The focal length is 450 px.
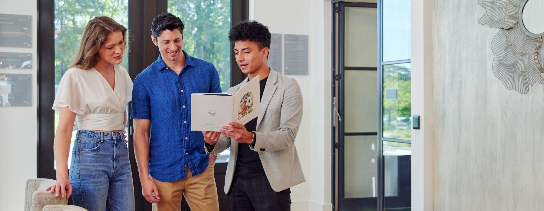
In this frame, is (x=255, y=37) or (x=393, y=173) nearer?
(x=255, y=37)

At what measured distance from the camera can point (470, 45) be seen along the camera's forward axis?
2.61 metres

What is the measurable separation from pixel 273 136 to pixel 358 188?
2.82 m

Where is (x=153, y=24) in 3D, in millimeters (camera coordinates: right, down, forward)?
(-582, -400, 2201)

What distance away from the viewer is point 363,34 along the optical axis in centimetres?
437

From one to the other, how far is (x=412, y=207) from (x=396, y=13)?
4.73ft

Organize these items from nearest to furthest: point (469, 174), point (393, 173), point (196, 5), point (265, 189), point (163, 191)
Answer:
point (265, 189), point (163, 191), point (469, 174), point (393, 173), point (196, 5)

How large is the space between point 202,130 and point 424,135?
167cm

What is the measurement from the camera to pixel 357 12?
14.2 ft

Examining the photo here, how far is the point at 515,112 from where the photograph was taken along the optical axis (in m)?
2.33

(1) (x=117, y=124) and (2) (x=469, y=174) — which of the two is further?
(2) (x=469, y=174)

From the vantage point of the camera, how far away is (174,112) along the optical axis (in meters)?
2.20

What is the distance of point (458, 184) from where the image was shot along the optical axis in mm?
2729

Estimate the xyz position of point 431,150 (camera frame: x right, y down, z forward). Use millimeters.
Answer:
(1045, 299, 2947)

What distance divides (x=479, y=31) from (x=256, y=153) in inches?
60.2

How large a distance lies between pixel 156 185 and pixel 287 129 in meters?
0.78

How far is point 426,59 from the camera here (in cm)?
294

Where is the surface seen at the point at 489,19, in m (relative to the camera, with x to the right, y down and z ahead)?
(1.20, -0.48, 2.47)

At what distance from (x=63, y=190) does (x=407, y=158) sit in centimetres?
234

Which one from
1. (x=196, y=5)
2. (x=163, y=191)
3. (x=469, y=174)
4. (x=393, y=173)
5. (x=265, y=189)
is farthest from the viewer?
(x=196, y=5)

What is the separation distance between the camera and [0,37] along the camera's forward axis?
3.58m

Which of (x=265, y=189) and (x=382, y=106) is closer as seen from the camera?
(x=265, y=189)

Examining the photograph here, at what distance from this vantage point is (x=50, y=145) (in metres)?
3.77
